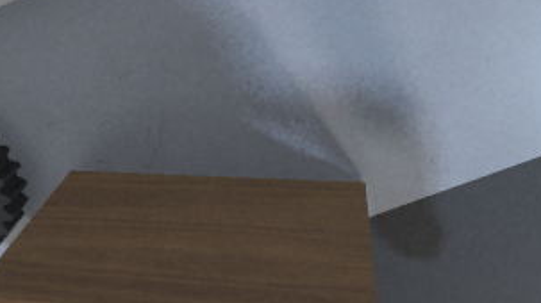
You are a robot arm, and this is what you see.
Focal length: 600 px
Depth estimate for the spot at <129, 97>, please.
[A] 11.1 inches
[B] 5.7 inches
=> B
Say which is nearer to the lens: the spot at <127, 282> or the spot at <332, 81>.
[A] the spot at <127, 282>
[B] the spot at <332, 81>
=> A
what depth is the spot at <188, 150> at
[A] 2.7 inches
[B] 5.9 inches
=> B
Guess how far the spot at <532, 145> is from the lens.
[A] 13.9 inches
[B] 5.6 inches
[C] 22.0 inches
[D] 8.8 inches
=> B
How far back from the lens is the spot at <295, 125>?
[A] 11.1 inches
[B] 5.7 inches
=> B
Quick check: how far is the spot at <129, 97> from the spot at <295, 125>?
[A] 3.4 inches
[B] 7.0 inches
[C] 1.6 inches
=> C
